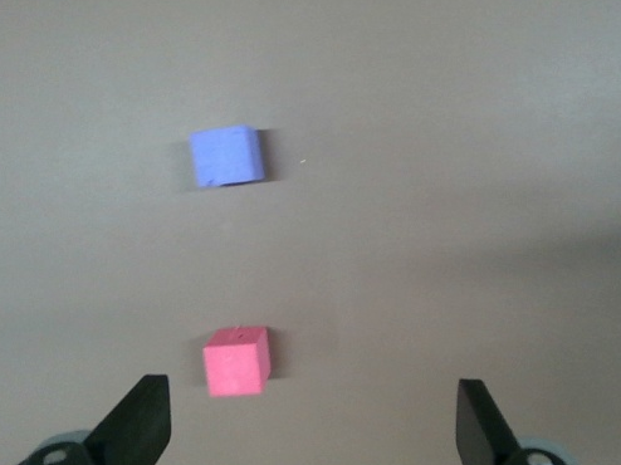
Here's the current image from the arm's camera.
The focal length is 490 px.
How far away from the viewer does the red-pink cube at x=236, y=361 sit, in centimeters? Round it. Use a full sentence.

The red-pink cube at x=236, y=361 sits 56 centimeters from the camera.

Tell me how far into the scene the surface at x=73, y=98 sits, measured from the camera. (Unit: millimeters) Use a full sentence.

The estimated depth of the surface at x=73, y=98 from the camera is 589 millimeters.

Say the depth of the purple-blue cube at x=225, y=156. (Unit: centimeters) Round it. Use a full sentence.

From the viewpoint of this photo, the purple-blue cube at x=225, y=156 is 53 centimeters away.

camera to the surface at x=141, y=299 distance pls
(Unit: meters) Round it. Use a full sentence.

The range from the camera to the surface at x=141, y=299 is 0.62 meters.

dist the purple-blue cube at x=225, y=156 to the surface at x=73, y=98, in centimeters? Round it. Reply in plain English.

Straight-line distance, the purple-blue cube at x=225, y=156 to the surface at x=73, y=98: 21 centimeters.

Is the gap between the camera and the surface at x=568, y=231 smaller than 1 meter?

yes

